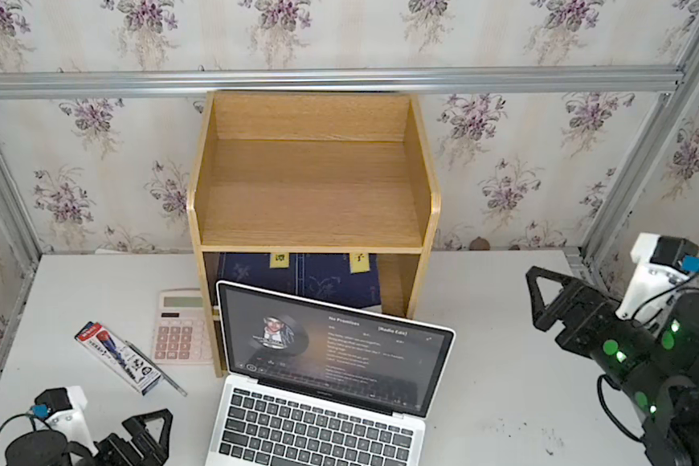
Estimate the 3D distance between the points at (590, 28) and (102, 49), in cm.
78.0
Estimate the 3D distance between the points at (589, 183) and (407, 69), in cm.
46.2
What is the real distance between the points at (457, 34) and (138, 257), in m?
0.744
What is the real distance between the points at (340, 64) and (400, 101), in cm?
15.6
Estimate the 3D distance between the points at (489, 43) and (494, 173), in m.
0.265
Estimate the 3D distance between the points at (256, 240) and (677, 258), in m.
0.482
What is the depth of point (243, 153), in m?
0.934
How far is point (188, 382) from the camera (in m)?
1.031
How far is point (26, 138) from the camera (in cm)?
107.2
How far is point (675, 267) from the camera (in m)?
0.561
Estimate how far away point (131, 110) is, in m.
1.037
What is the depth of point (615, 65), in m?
0.974
